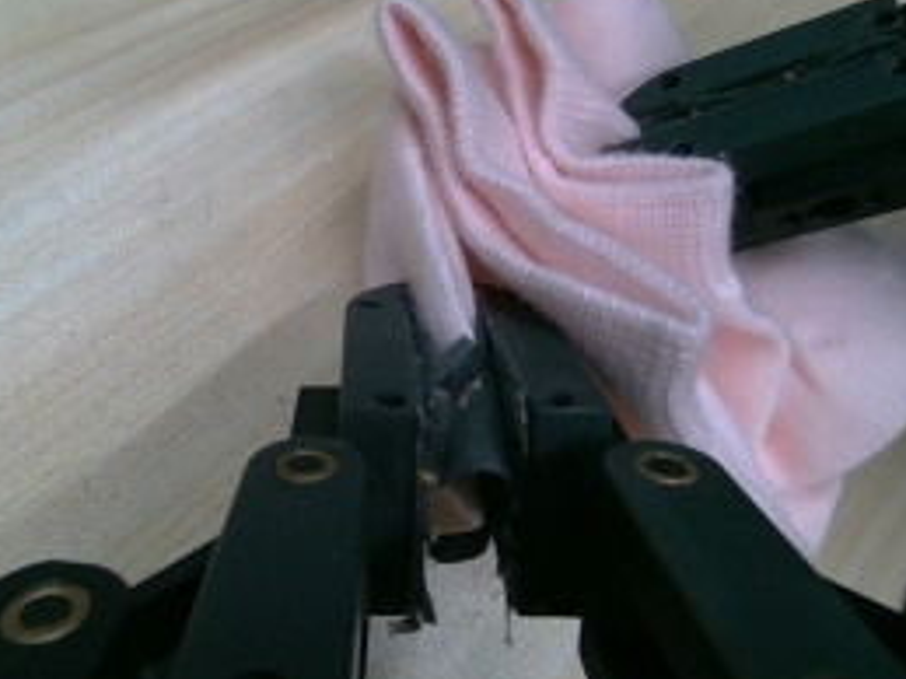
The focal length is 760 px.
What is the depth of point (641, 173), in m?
0.10
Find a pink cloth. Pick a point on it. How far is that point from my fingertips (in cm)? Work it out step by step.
Where the fingertips would meet: at (438, 362), depth ≈ 11.4 cm
Pink cloth: at (764, 351), depth ≈ 9.5 cm
Ahead = object depth - fingertip depth = 9.5 - 11.4 = -1.9 cm
Right of the fingertips ≈ 3.9 cm
Down from the fingertips ≈ -0.2 cm
Total distance = √(ahead² + right² + down²) = √((-1.9)² + 3.9² + (-0.2)²) = 4.3 cm
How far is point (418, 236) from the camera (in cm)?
9.1
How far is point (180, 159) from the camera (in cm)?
11.8
